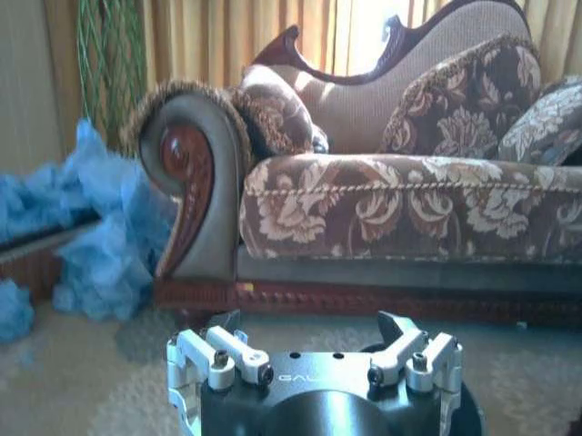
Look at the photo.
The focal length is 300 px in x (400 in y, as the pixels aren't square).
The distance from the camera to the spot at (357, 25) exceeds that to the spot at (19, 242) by 1.1 metres.
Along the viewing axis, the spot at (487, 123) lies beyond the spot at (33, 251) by 0.4 metres.
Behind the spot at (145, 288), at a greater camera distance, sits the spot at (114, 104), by 1.0 metres.
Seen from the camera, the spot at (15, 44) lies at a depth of 1.8 metres.
